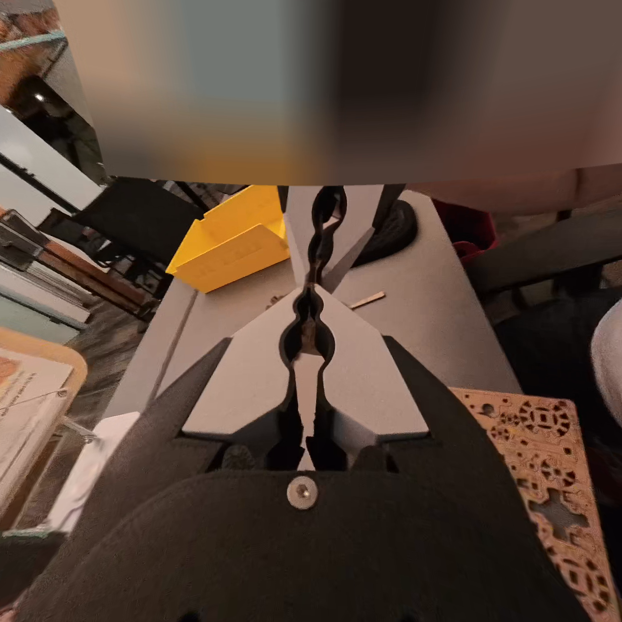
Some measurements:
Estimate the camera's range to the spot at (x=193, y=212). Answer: It's roughly 1227 millimeters from the lens.
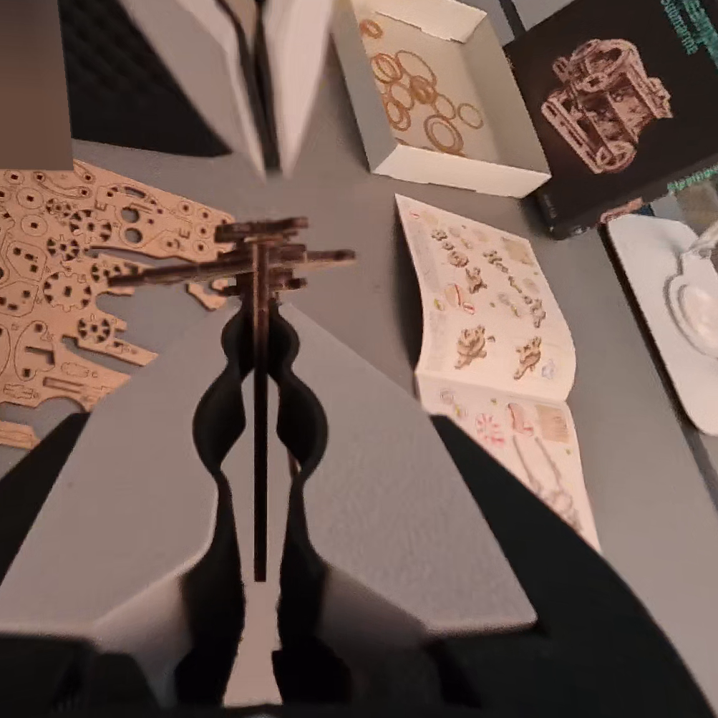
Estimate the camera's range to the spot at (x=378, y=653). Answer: It's roughly 69 millimeters from the lens.
